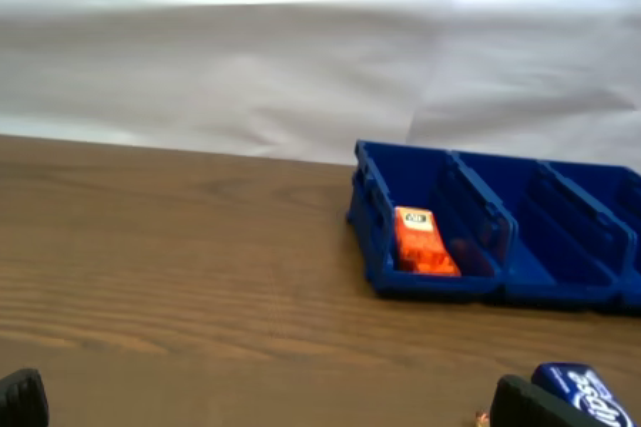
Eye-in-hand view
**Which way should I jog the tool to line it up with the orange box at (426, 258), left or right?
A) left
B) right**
B

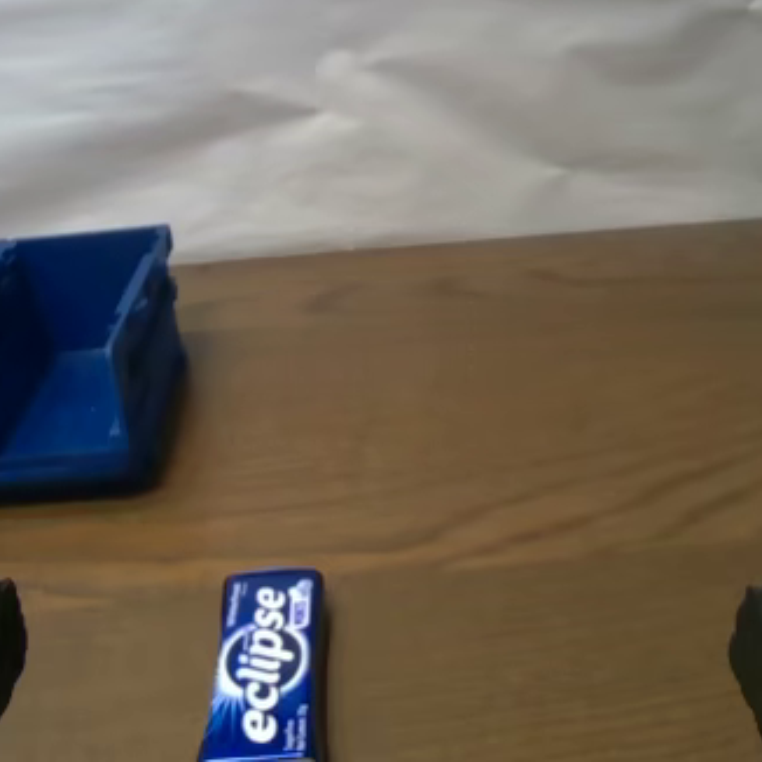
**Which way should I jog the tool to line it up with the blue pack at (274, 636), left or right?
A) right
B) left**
B

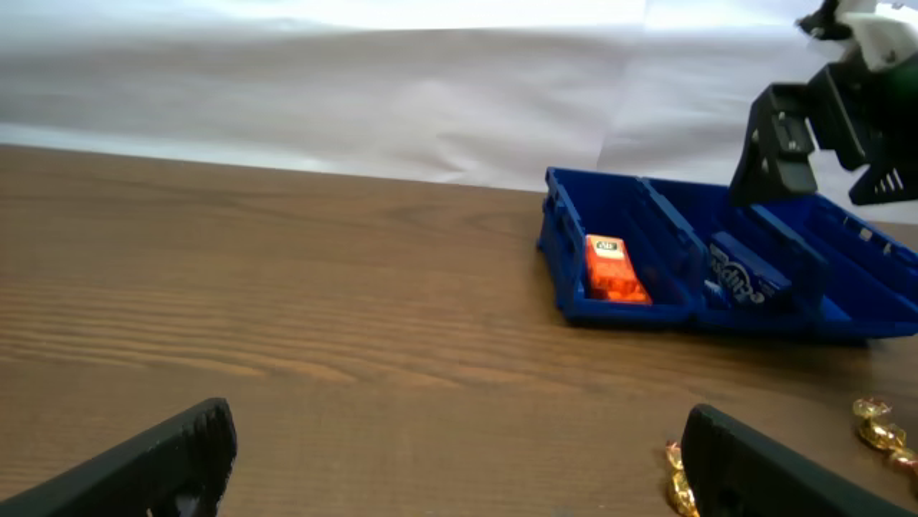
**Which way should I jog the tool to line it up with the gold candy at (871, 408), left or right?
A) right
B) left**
A

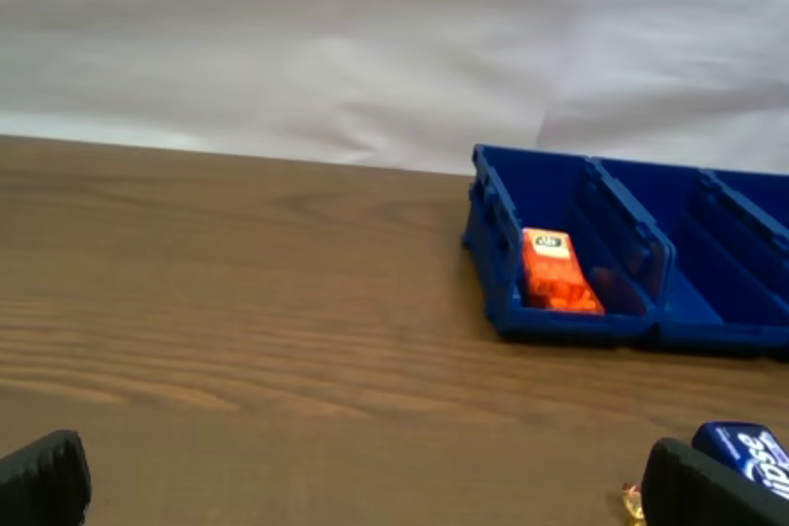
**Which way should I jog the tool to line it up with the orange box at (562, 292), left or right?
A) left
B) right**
B

